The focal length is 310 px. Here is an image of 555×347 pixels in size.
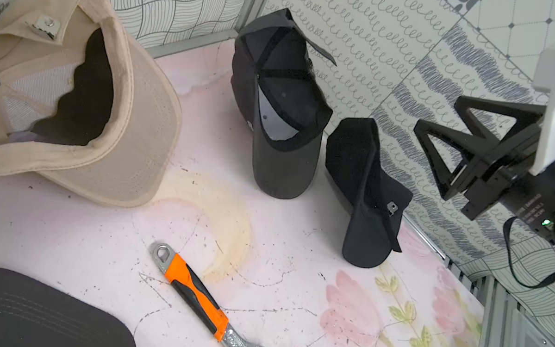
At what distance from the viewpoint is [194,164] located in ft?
1.47

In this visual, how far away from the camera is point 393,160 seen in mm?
696

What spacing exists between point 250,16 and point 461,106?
0.51 metres

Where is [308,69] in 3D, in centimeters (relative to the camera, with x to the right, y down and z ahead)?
(4.9, -16.4, 56.2)

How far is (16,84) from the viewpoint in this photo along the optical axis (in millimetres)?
355

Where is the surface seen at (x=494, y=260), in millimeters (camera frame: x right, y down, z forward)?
(434, 167, 662)

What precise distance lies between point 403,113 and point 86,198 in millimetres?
573

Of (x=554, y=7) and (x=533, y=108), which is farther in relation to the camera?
(x=554, y=7)

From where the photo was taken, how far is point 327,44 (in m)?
0.68

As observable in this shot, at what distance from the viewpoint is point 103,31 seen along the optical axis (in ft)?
1.16

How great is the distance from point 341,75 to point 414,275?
395 mm

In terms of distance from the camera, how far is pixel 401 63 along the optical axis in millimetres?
619

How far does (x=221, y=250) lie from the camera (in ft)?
1.29

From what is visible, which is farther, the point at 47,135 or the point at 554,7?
the point at 554,7

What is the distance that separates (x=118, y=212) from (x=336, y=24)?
0.53 m

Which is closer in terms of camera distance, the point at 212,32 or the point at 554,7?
the point at 554,7

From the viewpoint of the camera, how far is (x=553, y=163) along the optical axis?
291 millimetres

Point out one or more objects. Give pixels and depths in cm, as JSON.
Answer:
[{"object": "black cap", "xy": [367, 186], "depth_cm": 47.9}, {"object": "wrench", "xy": [208, 311], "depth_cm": 32.8}, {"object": "beige cap", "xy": [11, 94], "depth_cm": 35.0}]
